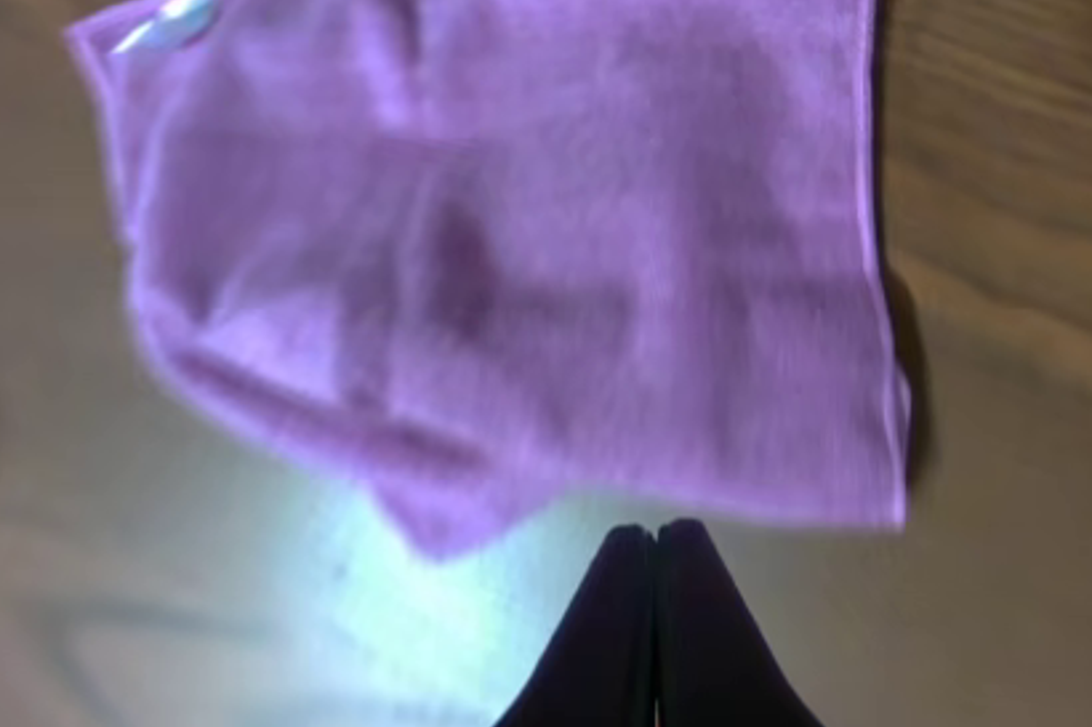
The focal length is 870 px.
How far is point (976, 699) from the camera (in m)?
0.268
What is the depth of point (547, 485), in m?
0.282
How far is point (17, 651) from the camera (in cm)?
33.2
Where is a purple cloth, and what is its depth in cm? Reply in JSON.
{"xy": [494, 187], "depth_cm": 28.2}
